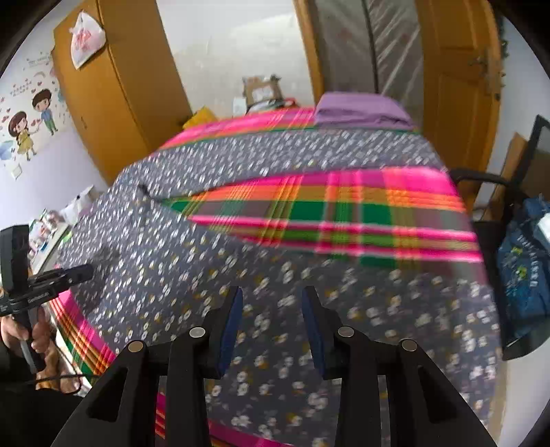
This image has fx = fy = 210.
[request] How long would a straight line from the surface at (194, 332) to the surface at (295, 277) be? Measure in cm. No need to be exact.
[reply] 11 centimeters
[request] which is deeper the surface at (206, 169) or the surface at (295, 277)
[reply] the surface at (206, 169)
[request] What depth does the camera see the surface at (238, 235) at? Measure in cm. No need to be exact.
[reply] 23 centimeters
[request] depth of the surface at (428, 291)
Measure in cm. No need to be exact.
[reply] 14 centimeters
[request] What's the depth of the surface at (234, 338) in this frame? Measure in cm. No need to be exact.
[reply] 9 centimeters
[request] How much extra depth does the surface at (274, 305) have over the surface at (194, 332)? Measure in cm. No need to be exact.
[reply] 9 centimeters
